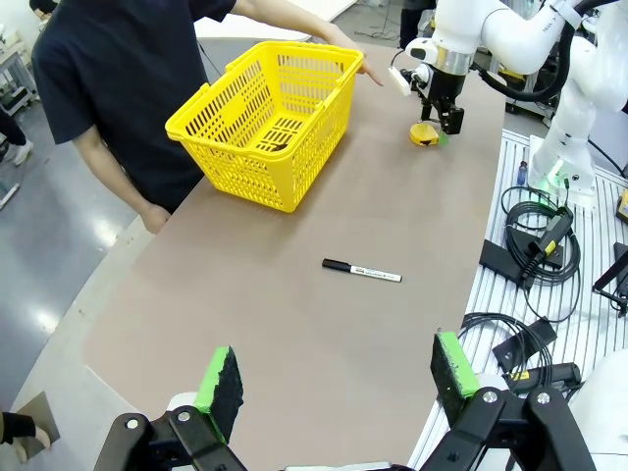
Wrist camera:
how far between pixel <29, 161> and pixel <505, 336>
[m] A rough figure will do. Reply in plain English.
The real-world distance between pixel <29, 161> and pixel <505, 336> is approximately 3.74 metres.
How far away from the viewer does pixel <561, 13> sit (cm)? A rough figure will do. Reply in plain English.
The estimated depth of pixel <561, 13> from the camera is 37 centimetres.
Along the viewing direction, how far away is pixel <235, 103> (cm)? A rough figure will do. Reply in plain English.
From the lens, pixel <235, 103> is about 71 centimetres away.
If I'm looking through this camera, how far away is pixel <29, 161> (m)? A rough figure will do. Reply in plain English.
The z-distance from the camera to pixel <29, 161> is 2.56 metres.
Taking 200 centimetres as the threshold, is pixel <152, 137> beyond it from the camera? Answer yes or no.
no
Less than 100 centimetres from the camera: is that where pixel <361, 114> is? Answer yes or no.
yes
